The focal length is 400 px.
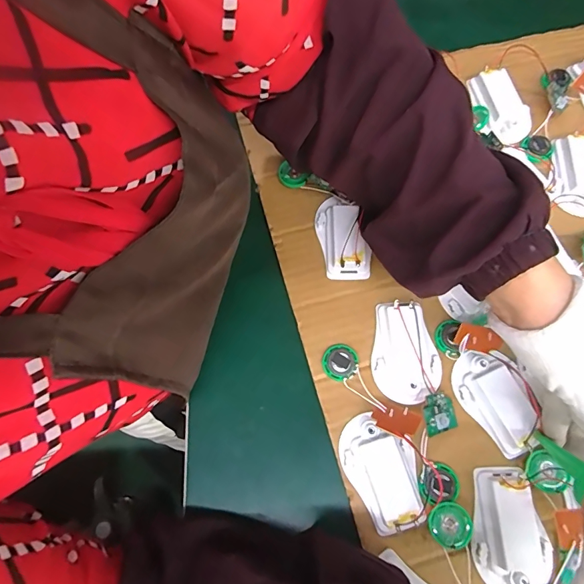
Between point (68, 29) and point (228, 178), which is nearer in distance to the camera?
point (68, 29)

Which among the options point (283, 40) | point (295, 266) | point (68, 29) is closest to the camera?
point (68, 29)

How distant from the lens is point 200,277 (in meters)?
0.253

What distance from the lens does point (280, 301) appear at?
34.0 cm

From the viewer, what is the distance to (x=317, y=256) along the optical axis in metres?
0.350

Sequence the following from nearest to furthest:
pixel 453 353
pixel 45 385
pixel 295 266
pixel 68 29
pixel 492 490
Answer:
pixel 68 29 → pixel 45 385 → pixel 492 490 → pixel 453 353 → pixel 295 266

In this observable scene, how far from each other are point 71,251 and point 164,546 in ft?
0.635

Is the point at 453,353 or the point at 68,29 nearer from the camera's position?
the point at 68,29

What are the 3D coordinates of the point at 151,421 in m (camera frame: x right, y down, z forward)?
(-0.164, 0.151, 0.465)

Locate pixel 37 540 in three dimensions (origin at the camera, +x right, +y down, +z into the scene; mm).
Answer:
(-138, 135, 215)

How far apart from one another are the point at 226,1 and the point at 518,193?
184 millimetres

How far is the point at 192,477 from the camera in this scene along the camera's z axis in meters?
0.293

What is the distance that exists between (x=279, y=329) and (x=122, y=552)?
0.185 metres

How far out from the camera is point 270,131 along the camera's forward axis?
295 mm

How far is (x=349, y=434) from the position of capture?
0.297m

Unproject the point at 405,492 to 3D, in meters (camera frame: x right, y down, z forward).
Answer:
(0.078, 0.138, 0.271)

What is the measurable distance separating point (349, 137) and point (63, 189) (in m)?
0.167

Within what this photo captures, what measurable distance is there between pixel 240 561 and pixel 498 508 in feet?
0.571

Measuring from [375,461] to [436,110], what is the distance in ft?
0.758

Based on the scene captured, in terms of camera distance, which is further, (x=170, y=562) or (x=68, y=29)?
(x=170, y=562)

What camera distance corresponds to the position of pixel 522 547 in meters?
0.257

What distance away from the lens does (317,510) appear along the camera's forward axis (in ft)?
0.946

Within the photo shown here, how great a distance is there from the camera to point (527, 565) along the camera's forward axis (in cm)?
25.6
